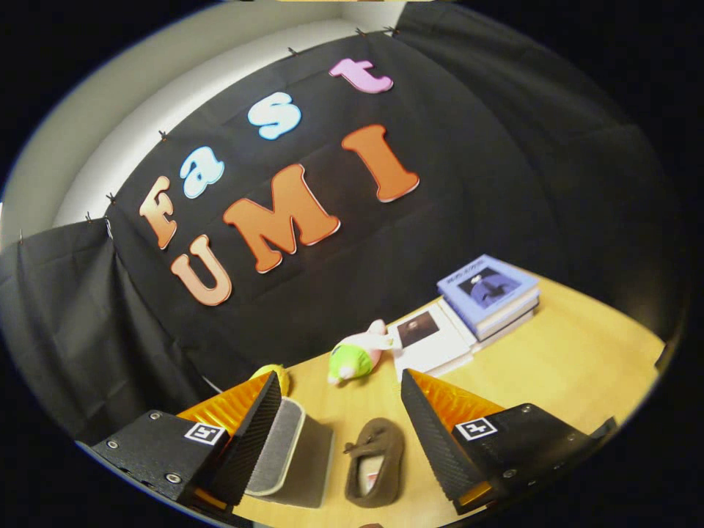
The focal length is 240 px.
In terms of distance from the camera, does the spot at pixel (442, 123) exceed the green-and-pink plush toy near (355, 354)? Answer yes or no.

yes

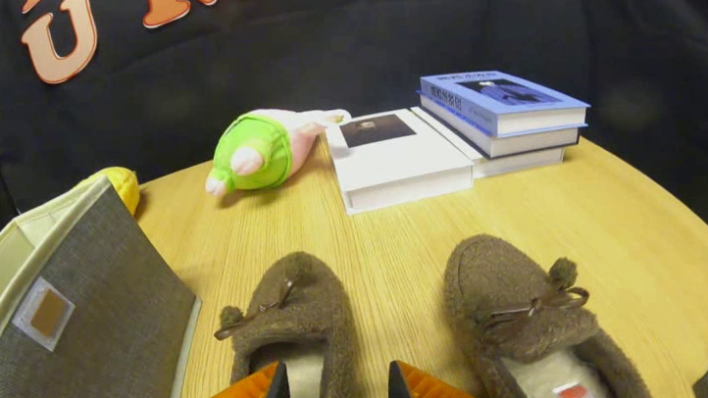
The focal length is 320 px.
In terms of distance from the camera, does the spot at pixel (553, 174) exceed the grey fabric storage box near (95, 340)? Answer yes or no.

yes

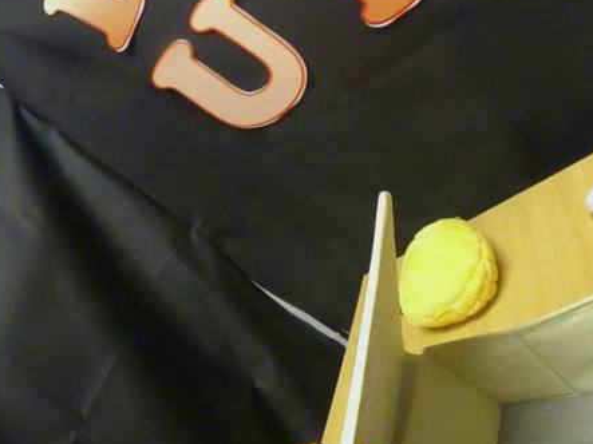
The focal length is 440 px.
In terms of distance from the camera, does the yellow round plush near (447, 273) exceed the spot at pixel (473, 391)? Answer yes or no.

yes

